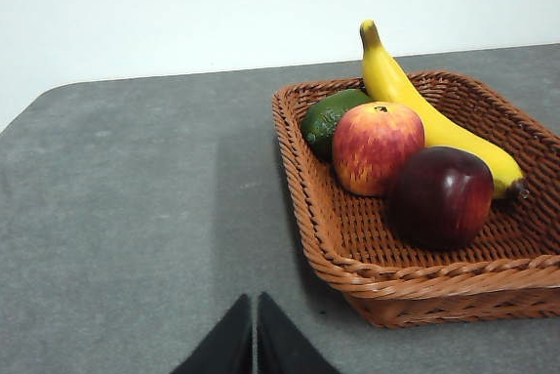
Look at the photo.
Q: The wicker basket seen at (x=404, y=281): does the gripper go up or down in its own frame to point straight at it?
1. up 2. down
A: 2. down
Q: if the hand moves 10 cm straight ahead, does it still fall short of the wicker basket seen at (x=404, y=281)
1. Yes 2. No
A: 2. No
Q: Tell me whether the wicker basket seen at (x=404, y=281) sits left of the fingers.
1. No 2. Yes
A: 1. No
